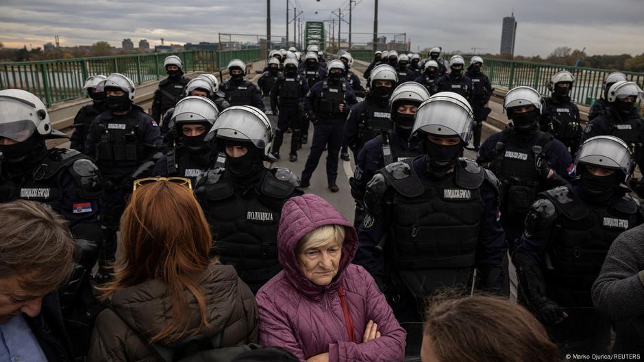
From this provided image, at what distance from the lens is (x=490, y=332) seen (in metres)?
1.26

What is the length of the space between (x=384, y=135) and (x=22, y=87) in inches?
366

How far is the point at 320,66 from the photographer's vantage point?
1555cm

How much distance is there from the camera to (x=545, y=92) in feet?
48.0

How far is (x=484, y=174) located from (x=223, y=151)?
6.43ft

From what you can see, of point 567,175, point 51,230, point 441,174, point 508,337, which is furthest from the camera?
point 567,175

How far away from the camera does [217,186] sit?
10.4 feet

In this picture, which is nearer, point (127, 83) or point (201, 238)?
point (201, 238)

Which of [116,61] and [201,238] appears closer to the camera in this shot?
[201,238]

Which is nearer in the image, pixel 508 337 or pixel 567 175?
pixel 508 337

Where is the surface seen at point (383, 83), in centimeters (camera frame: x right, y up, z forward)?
(89, 141, 668)

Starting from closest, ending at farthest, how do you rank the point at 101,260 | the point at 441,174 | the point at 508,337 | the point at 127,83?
the point at 508,337 < the point at 441,174 < the point at 101,260 < the point at 127,83

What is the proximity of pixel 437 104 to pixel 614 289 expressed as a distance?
164cm

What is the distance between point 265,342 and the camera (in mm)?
1995

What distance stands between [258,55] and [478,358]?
3817 centimetres

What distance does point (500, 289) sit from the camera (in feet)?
10.1

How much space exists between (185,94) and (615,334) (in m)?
6.70

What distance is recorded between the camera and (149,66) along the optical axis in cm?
1869

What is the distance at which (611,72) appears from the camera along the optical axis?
11.1 meters

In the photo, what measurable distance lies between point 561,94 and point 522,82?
10.1 m

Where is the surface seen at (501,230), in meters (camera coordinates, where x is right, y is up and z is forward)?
(1.20, -0.34, 3.10)

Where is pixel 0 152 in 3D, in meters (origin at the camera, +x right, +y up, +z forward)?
(-2.28, 0.20, 3.28)

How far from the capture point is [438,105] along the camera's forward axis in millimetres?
3240
